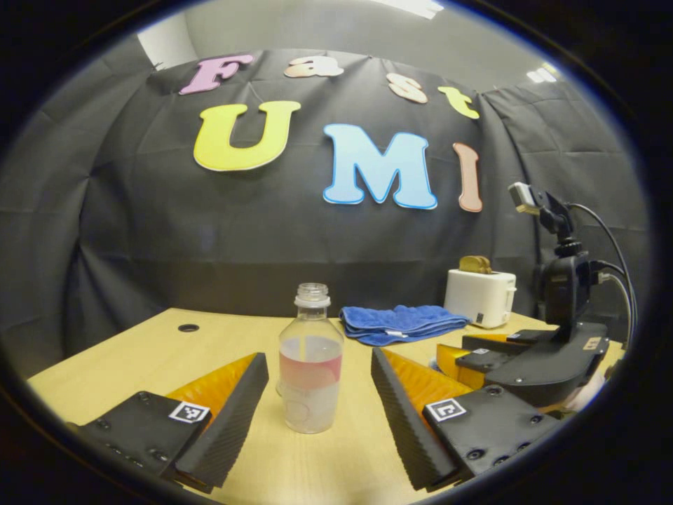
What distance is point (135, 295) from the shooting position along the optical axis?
50.1cm

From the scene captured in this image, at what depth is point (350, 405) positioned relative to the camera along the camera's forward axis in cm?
23.9

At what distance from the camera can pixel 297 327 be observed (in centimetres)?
17.5

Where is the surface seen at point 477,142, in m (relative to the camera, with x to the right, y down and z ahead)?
(0.589, -0.506, 0.675)

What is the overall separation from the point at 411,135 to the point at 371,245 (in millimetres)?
450

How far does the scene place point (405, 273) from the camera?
0.631 meters

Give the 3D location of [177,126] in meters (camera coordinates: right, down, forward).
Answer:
(-0.533, -0.503, 0.505)

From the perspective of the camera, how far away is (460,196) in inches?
25.89

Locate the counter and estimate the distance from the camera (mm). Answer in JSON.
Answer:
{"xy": [145, 358], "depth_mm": 259}

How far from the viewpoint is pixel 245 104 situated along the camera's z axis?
54.1cm

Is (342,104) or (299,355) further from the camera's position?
(342,104)

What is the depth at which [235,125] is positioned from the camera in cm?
53.7

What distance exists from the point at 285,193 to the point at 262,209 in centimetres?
7.8

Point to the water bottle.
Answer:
(310, 368)

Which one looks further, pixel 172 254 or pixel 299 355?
pixel 172 254

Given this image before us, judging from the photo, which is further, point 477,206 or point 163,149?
point 477,206

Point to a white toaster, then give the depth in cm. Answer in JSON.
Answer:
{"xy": [480, 297], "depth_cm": 53.6}

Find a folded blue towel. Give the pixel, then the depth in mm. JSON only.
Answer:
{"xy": [401, 322], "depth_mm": 539}

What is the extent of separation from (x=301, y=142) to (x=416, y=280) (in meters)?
0.569

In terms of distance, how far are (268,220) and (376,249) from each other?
306 millimetres

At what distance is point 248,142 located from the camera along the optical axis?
544 mm
